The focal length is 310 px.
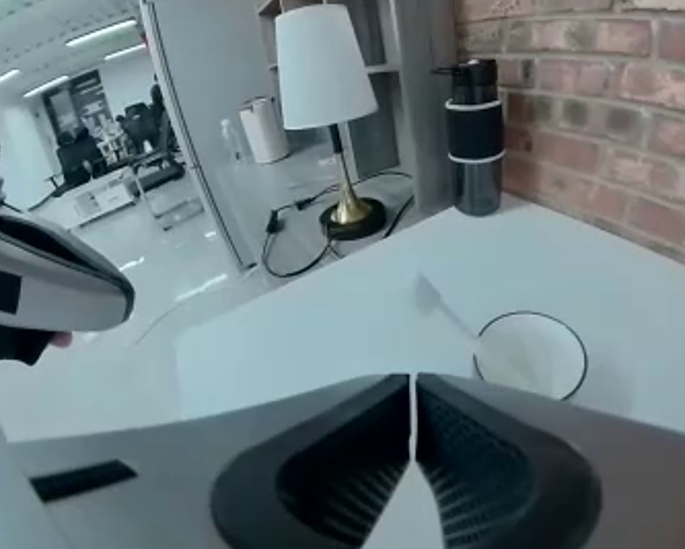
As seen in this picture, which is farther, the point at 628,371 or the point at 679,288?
the point at 679,288

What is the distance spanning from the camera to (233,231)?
67.98 inches

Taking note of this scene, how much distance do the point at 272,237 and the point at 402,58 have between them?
0.407 metres

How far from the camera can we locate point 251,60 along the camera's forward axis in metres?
1.299

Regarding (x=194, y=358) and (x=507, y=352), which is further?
(x=194, y=358)

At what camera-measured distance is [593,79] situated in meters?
0.274

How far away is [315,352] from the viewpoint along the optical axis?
14.03 inches

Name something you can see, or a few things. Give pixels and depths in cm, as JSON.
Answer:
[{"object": "toothbrush", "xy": [441, 305], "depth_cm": 35.9}]

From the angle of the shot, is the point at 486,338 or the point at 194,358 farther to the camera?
the point at 194,358

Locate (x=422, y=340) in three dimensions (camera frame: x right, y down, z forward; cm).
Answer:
(8.4, 7.2, 32.9)

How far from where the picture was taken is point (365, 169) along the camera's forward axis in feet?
2.514

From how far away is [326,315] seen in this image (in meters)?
0.397

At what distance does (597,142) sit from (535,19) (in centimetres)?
20.6

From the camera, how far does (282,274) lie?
51.9 cm

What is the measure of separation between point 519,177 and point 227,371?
54.2 centimetres

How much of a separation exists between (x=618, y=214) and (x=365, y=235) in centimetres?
41.7

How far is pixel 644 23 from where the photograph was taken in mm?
177

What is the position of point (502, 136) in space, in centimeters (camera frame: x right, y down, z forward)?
(23.7, -20.6, 39.7)
